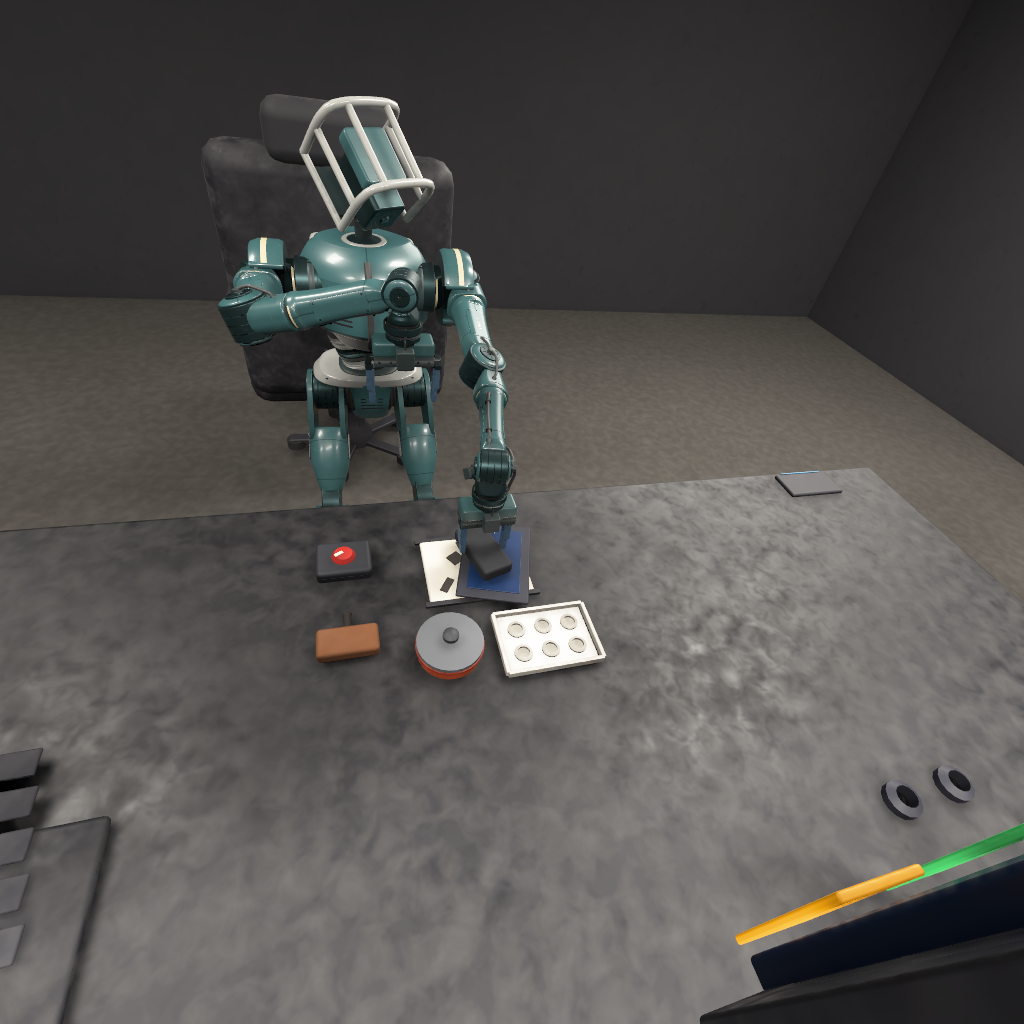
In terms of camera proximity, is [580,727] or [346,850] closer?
[346,850]

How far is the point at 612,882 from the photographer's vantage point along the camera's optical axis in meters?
0.759

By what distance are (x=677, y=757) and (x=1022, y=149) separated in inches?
180.52

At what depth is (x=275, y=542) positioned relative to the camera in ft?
3.698

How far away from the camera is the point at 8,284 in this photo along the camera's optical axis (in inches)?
125.83

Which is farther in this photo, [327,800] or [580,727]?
[580,727]

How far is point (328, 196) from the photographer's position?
3.659 feet

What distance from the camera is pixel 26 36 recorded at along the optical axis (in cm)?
254.3

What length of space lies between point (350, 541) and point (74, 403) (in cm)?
234.3

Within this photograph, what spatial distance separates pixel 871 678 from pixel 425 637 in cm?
90.5

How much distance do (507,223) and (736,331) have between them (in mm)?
2094

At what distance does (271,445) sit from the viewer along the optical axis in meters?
2.544

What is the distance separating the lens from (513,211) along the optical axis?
3635mm

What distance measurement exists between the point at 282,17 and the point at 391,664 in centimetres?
345.2

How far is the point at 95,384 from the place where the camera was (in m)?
2.704

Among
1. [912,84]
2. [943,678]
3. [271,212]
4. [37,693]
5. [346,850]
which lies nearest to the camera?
[346,850]

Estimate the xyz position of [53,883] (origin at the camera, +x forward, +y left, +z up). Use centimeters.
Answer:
(66.1, 57.2, -46.4)

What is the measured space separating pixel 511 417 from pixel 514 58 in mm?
2091

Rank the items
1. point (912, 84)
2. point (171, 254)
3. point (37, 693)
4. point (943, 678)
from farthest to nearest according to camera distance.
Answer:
point (912, 84), point (171, 254), point (943, 678), point (37, 693)

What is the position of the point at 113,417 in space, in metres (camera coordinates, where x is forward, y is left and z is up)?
(2.536, 1.908, 0.452)

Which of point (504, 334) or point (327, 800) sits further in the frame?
point (504, 334)

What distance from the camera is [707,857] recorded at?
799mm

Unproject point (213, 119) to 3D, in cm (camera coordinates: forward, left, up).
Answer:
(291.9, 164.4, 216.2)
